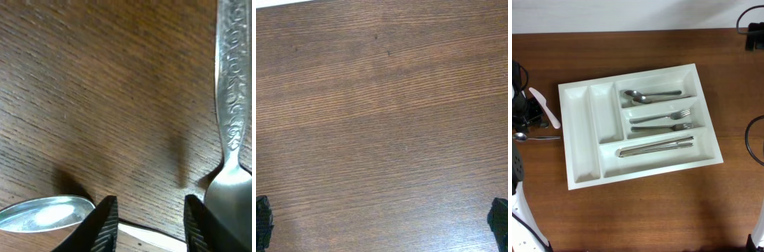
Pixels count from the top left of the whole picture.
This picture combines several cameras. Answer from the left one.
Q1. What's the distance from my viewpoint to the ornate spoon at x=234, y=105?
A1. 77 millimeters

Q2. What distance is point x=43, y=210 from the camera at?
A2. 98 millimeters

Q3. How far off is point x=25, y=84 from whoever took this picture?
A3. 86 millimeters

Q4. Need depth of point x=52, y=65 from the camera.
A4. 81 millimeters

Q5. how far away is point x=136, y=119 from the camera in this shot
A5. 86 millimeters

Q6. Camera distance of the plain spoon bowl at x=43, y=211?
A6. 99 millimeters

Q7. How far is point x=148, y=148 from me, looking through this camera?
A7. 92 millimeters

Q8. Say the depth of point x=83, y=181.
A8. 105 millimeters

